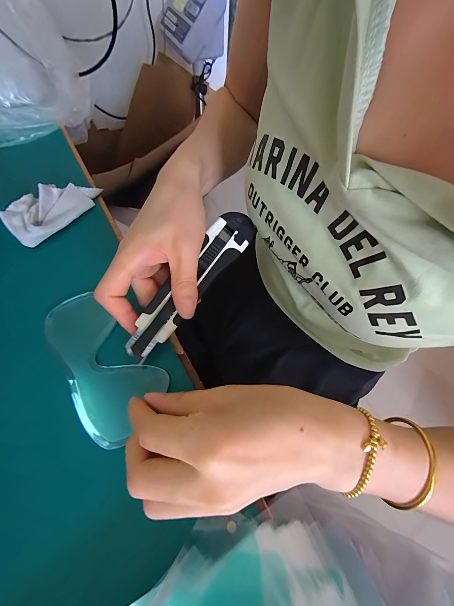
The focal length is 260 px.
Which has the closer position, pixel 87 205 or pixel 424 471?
pixel 424 471

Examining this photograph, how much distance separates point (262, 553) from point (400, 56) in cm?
27.1

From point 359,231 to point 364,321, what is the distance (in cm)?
6.2

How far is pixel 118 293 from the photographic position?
198 mm

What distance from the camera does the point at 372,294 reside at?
6.52 inches

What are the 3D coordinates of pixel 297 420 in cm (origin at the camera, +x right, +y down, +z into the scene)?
(4.1, 6.9, 14.9)

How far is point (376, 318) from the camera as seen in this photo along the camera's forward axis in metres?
0.171

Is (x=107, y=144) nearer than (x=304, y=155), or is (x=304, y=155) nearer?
(x=304, y=155)

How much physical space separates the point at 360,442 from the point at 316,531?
7.3 cm

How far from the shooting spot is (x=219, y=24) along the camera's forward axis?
2.655ft

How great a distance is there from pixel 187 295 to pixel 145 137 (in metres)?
1.187

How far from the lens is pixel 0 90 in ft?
1.198

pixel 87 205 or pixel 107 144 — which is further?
pixel 107 144

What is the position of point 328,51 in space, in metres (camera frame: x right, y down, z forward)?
(0.054, -0.133, 0.135)

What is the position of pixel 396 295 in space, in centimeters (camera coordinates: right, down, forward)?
(10.3, -0.5, 15.6)

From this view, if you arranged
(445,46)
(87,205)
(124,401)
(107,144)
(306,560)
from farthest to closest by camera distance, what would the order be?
1. (107,144)
2. (87,205)
3. (124,401)
4. (306,560)
5. (445,46)

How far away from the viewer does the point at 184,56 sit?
2.694 ft

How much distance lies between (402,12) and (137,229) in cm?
18.4

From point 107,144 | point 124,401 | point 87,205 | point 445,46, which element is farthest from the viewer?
point 107,144

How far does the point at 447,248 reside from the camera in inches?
4.57

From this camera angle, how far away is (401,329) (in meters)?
0.167

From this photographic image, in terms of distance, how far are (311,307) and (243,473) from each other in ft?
0.579

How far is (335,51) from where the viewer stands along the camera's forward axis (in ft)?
0.435
